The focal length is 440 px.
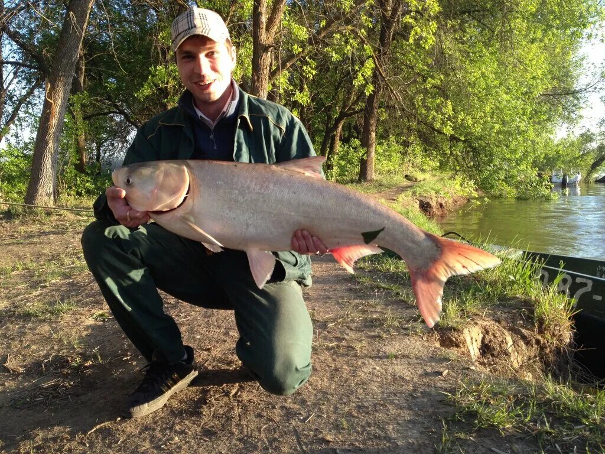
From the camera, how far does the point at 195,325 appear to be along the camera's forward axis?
3498 mm

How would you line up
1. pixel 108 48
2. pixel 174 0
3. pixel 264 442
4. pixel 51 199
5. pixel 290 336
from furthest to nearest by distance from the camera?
pixel 108 48 > pixel 174 0 > pixel 51 199 > pixel 290 336 > pixel 264 442

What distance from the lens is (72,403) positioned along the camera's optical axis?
2.51 m

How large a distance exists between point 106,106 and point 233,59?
52.8 feet

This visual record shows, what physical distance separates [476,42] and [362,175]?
619 centimetres

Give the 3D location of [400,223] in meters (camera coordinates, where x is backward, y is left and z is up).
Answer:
(-2.38, -0.53, 0.02)

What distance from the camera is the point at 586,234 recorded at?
40.0 ft

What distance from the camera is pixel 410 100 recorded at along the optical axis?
1488cm

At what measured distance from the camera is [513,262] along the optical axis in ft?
15.4

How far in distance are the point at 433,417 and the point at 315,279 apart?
255 cm

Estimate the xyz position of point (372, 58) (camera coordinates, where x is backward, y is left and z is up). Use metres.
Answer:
(-13.08, -2.08, 5.00)

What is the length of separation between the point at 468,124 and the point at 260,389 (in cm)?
1333

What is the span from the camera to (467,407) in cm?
227

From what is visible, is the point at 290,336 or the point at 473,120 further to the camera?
the point at 473,120

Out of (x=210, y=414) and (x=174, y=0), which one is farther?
(x=174, y=0)

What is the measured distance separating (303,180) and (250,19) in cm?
1082

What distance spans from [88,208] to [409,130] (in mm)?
11502

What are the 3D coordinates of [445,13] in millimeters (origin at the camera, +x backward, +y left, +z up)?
(-15055, -4888, 7316)

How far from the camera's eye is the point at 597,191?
3177 centimetres

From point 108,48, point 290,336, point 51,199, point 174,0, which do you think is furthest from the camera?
point 108,48

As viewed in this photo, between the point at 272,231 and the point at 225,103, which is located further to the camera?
the point at 225,103

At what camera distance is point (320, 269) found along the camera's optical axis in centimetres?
510

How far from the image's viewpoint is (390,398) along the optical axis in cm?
246
